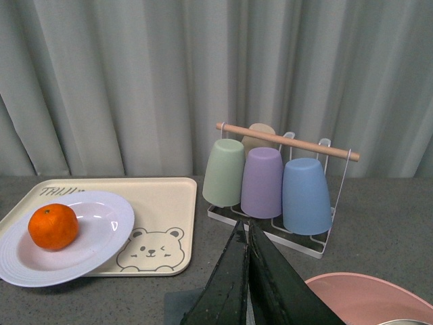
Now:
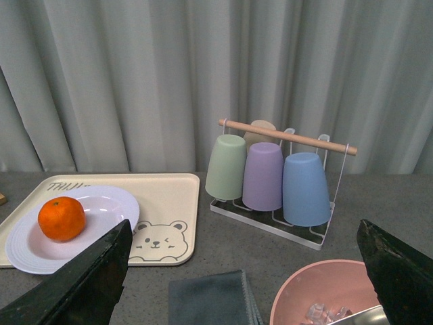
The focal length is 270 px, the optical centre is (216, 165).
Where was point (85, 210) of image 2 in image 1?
[78, 217]
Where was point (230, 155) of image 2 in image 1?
[228, 160]
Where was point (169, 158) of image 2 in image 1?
[165, 161]
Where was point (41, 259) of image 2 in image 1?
[32, 271]
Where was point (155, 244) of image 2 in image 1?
[150, 252]
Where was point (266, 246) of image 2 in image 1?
hidden
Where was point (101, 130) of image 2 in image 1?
[95, 133]
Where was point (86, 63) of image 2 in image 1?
[78, 65]
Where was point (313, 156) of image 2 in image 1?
[314, 162]
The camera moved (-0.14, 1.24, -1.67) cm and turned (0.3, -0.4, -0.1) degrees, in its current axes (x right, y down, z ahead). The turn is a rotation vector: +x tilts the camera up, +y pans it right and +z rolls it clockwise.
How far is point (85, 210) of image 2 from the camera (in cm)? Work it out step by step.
Match in image 1: (78, 217)
Lens distortion: small
Without the rotation = (78, 217) rotated by (-0.3, 0.4, 0.1) degrees = (80, 218)
Parallax in y = 218 - 210 = 8 px, too small to triangulate
Depth by eye: about 56.5 cm
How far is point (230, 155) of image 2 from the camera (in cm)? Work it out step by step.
Match in image 1: (228, 160)
Lens distortion: small
Without the rotation = (228, 160) rotated by (-0.3, 0.4, 0.1) degrees = (230, 161)
Parallax in y = 161 - 155 = 6 px, too small to triangulate
Depth by eye: about 47.6 cm
